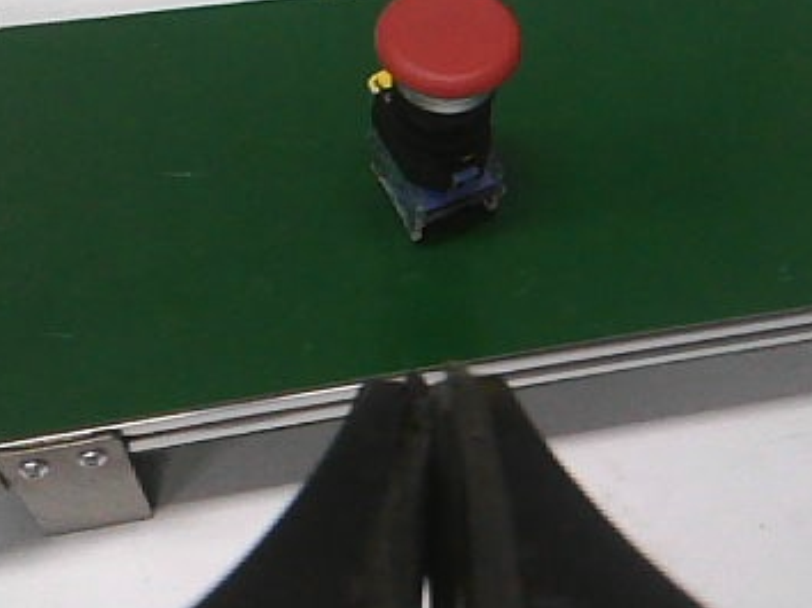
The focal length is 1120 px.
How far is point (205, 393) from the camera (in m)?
0.31
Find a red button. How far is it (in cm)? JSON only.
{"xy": [446, 37], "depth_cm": 28.0}
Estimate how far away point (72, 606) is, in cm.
34.5
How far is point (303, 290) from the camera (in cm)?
33.2
